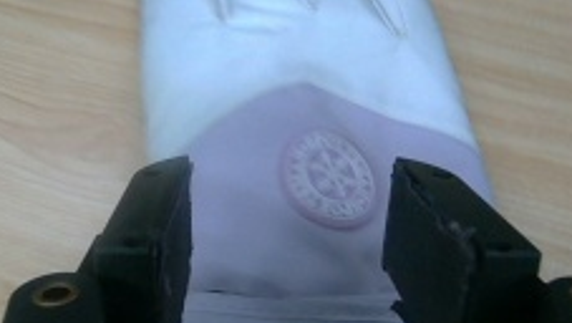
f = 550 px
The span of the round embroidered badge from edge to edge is 1.0 in.
